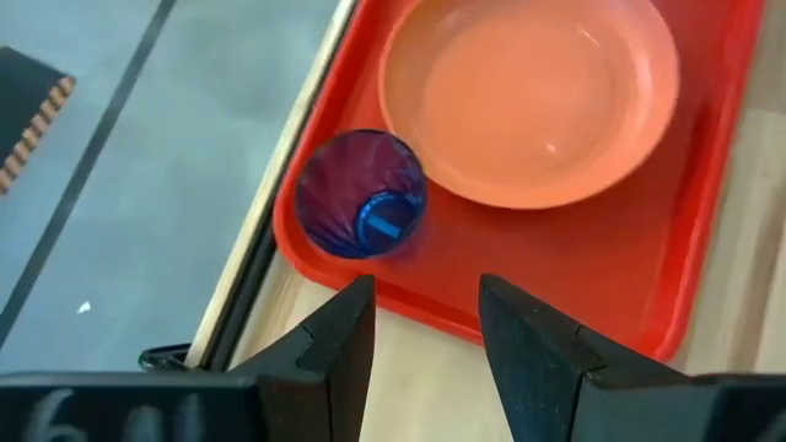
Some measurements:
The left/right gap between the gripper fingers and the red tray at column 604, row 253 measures 16.7 centimetres to the right.
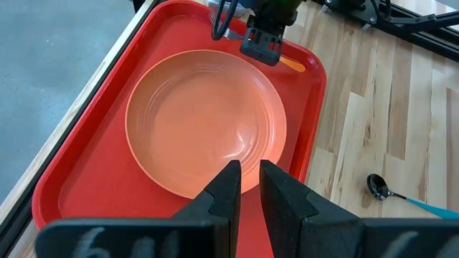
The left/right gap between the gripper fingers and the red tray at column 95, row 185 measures 20.9 centimetres to the left.
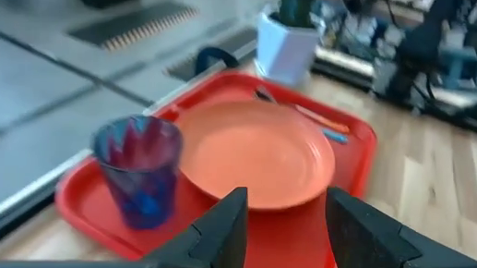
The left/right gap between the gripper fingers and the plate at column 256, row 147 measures 2.4 centimetres to the left.
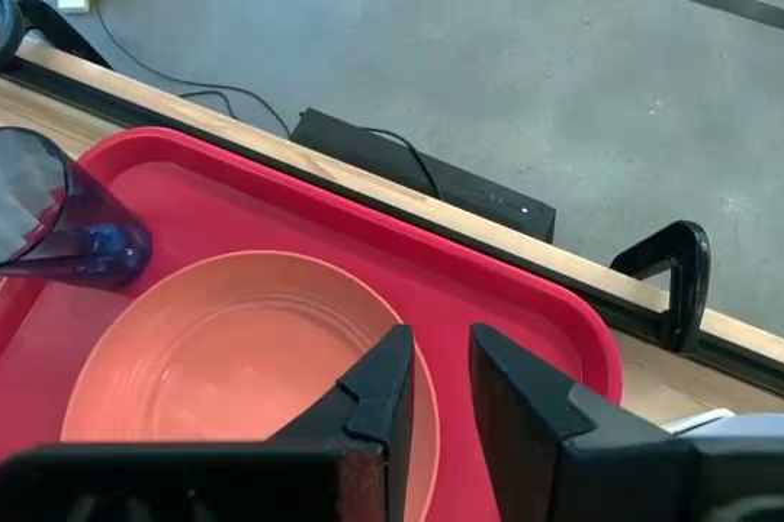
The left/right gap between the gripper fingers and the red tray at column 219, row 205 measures 16.2 centimetres to the left.
